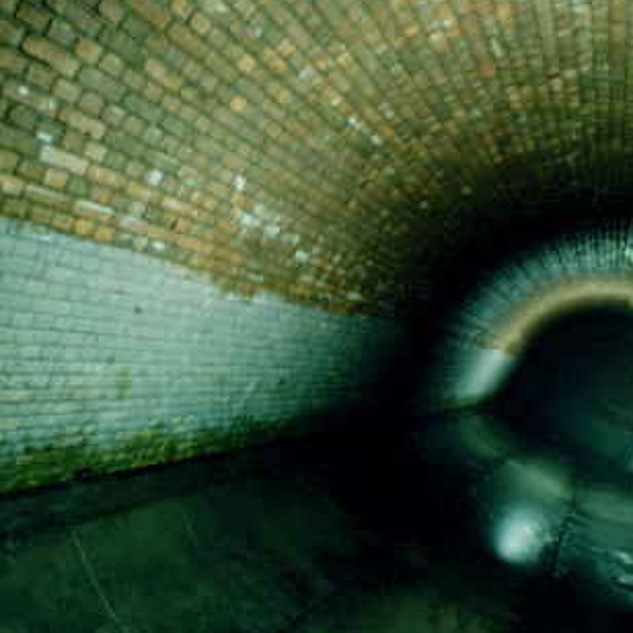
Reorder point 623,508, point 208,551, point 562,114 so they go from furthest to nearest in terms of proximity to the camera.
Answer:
point 623,508
point 562,114
point 208,551

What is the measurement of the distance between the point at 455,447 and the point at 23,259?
1276 centimetres

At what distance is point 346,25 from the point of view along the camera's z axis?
3.74m

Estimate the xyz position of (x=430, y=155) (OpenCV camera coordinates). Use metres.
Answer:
(0.88, -1.31, 5.85)

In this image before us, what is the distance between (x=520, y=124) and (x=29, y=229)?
4332 millimetres

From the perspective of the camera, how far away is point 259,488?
6.57 m

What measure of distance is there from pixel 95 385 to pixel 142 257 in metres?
0.88

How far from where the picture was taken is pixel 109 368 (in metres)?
4.02

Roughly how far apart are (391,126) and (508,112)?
1110 mm

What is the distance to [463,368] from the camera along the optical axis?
14820 mm

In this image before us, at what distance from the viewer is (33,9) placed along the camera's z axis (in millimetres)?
2428

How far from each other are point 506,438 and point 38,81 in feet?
62.5

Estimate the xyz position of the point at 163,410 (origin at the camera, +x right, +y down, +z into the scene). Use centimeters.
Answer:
(-119, 72, 484)

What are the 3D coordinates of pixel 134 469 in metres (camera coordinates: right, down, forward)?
(-1.42, 1.19, 4.85)

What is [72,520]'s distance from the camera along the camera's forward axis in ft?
13.7

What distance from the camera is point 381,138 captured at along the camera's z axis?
202 inches

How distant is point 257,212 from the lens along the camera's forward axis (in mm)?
4593

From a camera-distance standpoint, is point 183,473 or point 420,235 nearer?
point 183,473

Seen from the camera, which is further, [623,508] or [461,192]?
[623,508]

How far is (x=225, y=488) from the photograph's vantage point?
19.7 feet

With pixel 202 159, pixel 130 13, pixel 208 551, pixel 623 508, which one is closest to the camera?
pixel 130 13

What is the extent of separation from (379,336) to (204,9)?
586 cm

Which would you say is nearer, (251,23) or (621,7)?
(251,23)
